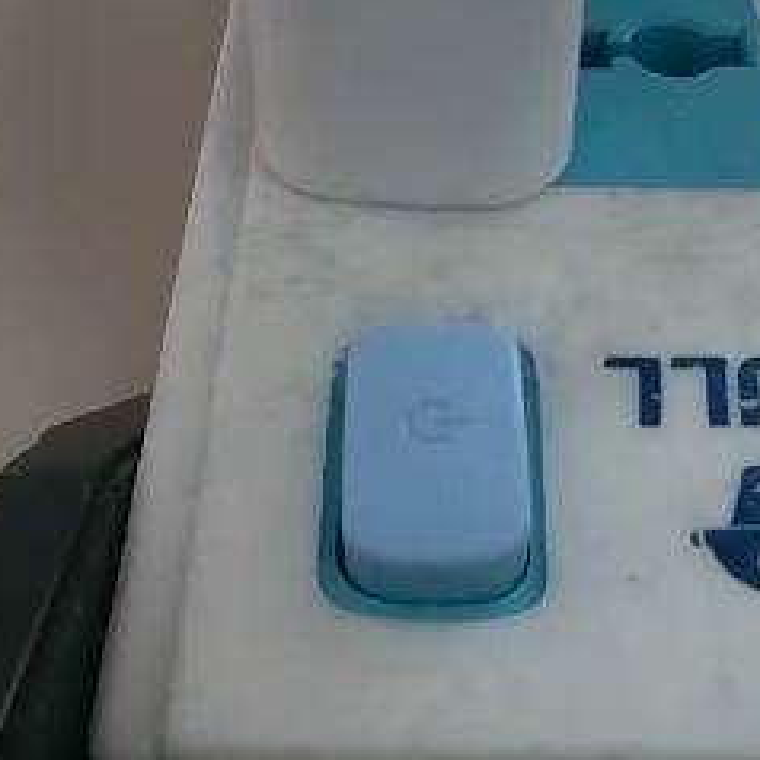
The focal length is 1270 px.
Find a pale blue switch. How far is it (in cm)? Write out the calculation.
Pixel: (432, 455)
Opposite edges: (343, 463), (528, 463)
Apparent span = 528 − 343 = 185 px
Physical span ≈ 1.1 cm
Distance = focal length × physical span / apparent span = 1270 × 1.1 / 185 = 7.6 cm
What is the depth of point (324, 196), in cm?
9.3
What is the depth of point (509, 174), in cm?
9.0
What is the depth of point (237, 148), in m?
0.098
